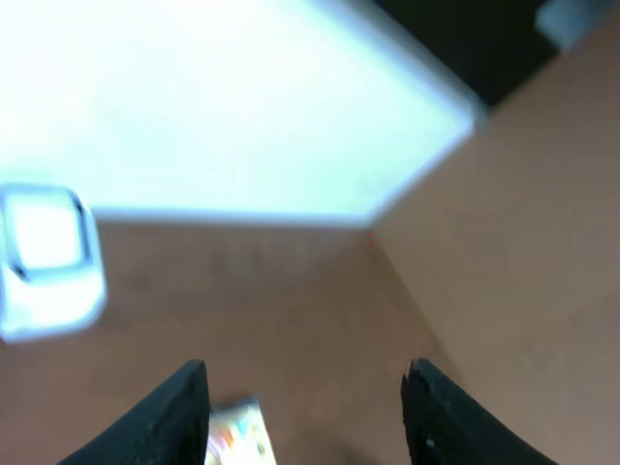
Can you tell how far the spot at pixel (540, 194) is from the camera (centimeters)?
The depth is 86.0 cm.
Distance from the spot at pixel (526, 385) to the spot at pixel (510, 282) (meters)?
roughly 0.211 m
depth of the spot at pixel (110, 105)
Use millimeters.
405 mm.
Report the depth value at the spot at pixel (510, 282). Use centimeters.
I'd say 88.8 cm.
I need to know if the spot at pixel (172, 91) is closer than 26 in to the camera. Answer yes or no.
Yes.
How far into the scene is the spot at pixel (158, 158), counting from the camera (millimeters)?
500 mm or so.
